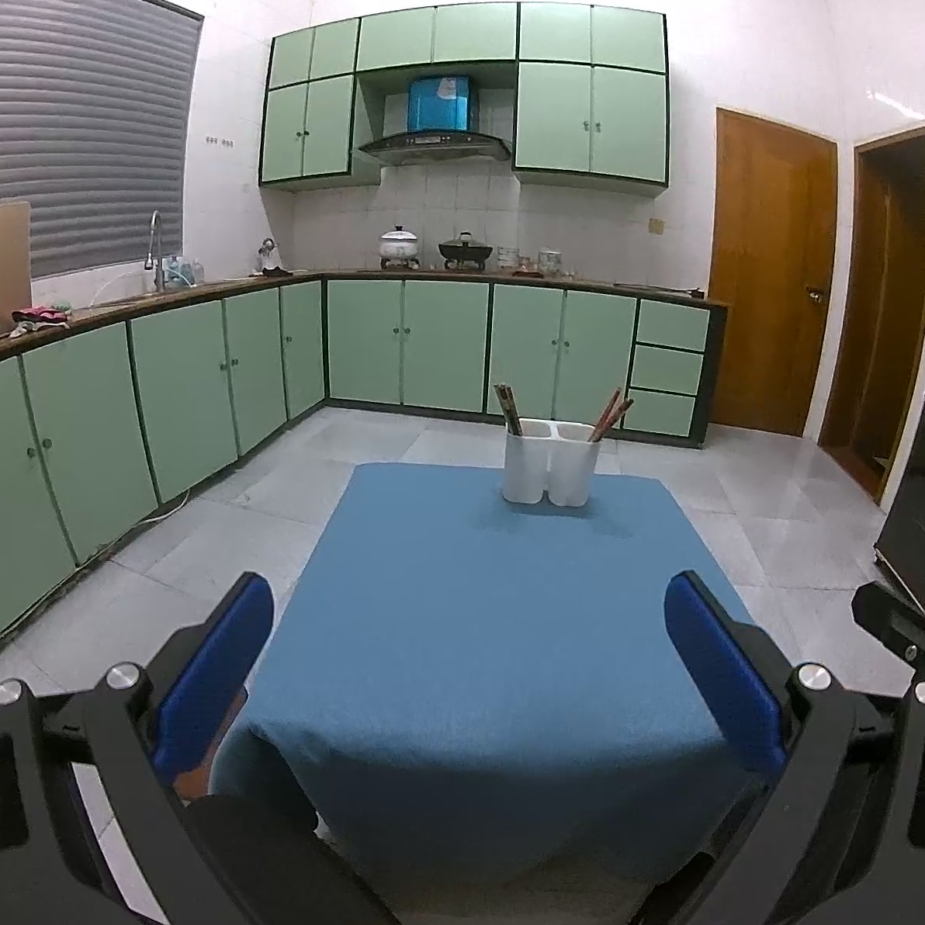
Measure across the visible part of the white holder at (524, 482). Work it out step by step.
Actual size ≈ 14.1 cm
Edge pixels: (524, 503), (531, 419)
Apparent size = √((531 - 524)² + (503 - 419)²) = 84 px
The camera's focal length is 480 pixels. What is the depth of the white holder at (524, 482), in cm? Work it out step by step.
Distance = focal length · actual size / apparent size = 480 · 14.1 / 84 = 80.6 cm
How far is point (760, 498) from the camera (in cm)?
190.2
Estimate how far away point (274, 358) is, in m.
2.14
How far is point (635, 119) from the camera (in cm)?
189.2
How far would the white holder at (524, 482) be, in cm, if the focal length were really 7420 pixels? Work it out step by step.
Distance = focal length · actual size / apparent size = 7420 · 14.1 / 84 = 1245.5 cm
